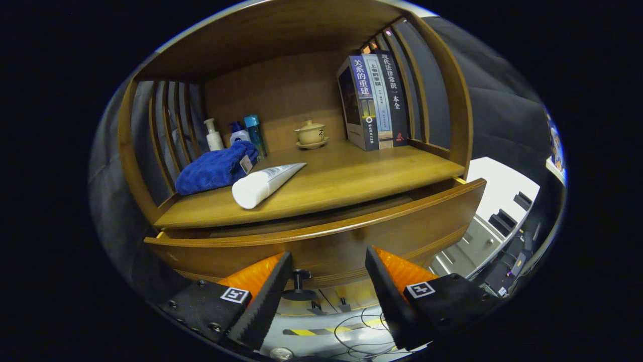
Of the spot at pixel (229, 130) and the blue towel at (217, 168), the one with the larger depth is the spot at pixel (229, 130).
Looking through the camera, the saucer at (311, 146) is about 431 mm away.
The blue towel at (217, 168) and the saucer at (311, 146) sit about 252 mm from each other.
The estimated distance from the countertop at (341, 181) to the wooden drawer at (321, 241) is 120 mm.
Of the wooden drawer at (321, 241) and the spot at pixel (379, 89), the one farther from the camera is the spot at pixel (379, 89).
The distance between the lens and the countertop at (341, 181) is 228 mm.
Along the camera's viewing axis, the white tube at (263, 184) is 199 mm out.
